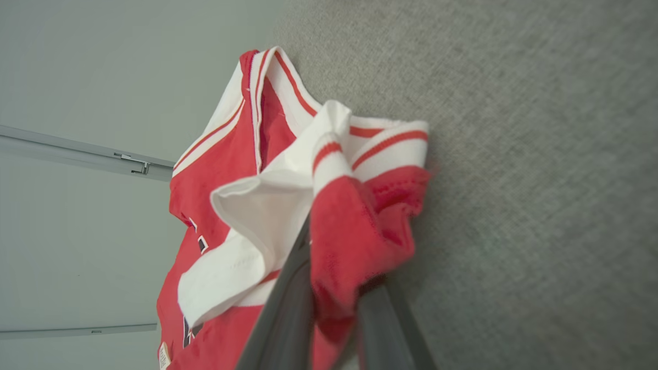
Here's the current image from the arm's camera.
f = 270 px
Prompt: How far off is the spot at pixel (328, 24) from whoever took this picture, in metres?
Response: 0.149 m

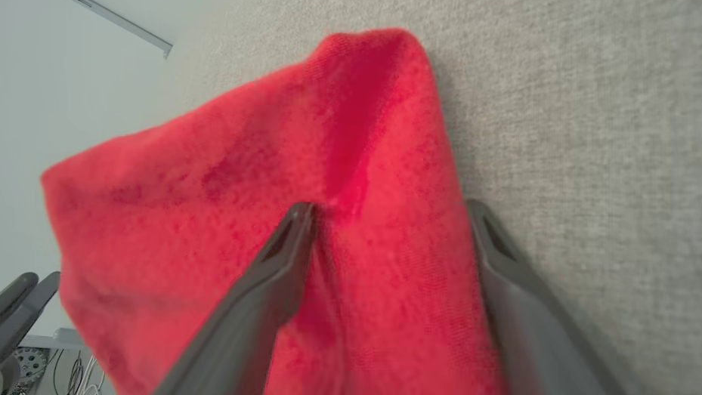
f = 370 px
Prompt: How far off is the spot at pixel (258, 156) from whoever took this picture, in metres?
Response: 0.123 m

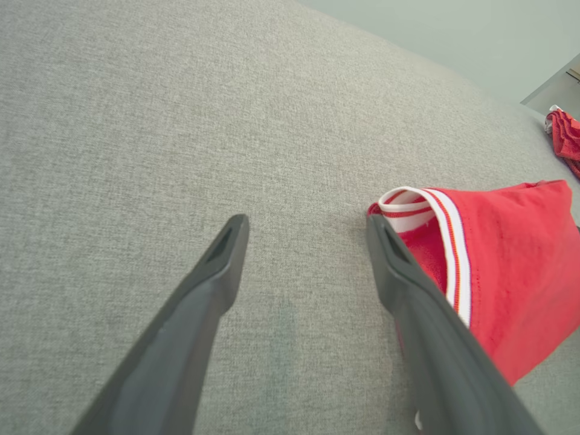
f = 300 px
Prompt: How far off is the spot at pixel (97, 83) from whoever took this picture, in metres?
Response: 0.163 m

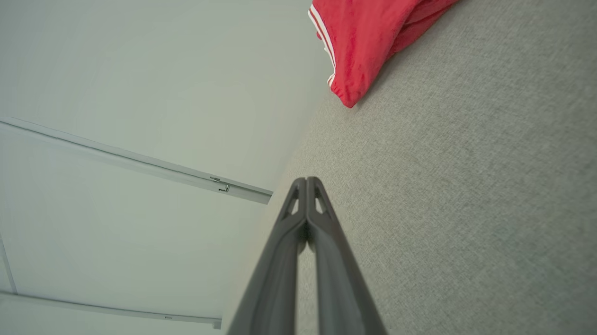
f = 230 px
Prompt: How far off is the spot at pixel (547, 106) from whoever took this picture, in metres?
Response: 0.108 m

